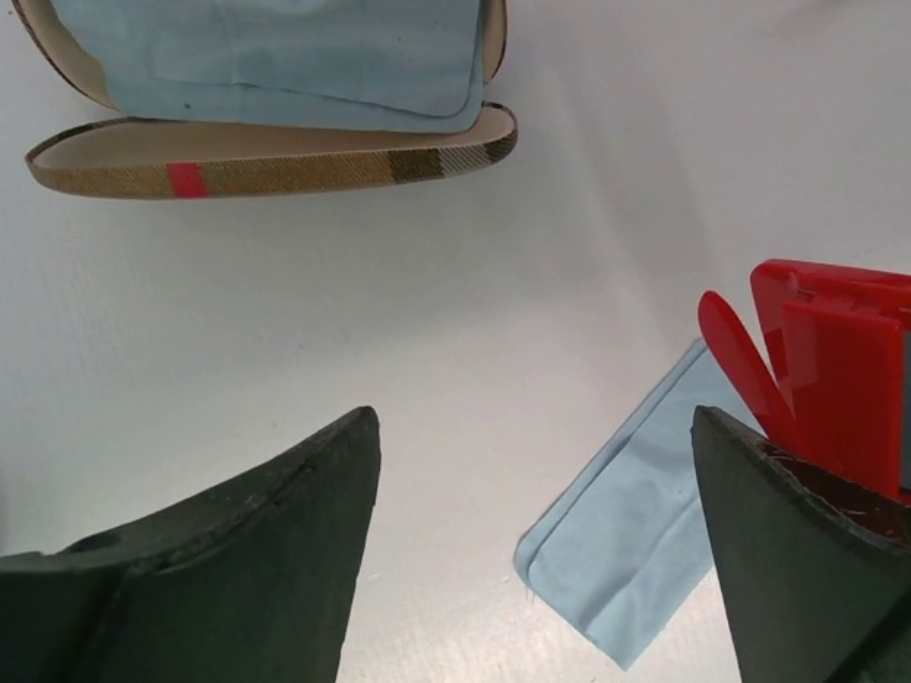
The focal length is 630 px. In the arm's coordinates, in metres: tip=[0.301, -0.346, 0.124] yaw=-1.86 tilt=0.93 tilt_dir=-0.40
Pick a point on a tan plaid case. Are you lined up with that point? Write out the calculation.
Tan plaid case: pixel (123, 158)
Spot straight below the gripper: (499, 404)
Offset right in the image ~ -0.122 m
Offset up in the image ~ 0.081 m
Image right, in the arm's axes = (cos(yaw), sin(yaw)) = (cos(-1.86), sin(-1.86)) = (-0.285, -0.958)
Image up, in the arm's axes = (-sin(yaw), cos(yaw)) = (0.958, -0.285)
Move = offset right * image right + offset up * image up = -0.122 * (-0.285, -0.958) + 0.081 * (0.958, -0.285) = (0.112, 0.094) m
New position = tip + move = (0.301, -0.346) + (0.112, 0.094) = (0.413, -0.252) m
Distance to move = sqrt(0.112**2 + 0.094**2) = 0.146 m
Lined up (within 0.02 m)? 0.146 >= 0.02, so no
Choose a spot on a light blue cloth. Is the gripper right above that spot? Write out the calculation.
Light blue cloth: pixel (322, 60)
Spot straight below the gripper: (499, 404)
Offset right in the image ~ -0.066 m
Offset up in the image ~ 0.128 m
Image right, in the arm's axes = (cos(yaw), sin(yaw)) = (cos(-1.86), sin(-1.86)) = (-0.285, -0.958)
Image up, in the arm's axes = (-sin(yaw), cos(yaw)) = (0.958, -0.285)
Move = offset right * image right + offset up * image up = -0.066 * (-0.285, -0.958) + 0.128 * (0.958, -0.285) = (0.141, 0.027) m
New position = tip + move = (0.301, -0.346) + (0.141, 0.027) = (0.442, -0.319) m
Distance to move = sqrt(0.141**2 + 0.027**2) = 0.144 m
Lined up (within 0.02 m)? 0.144 >= 0.02, so no
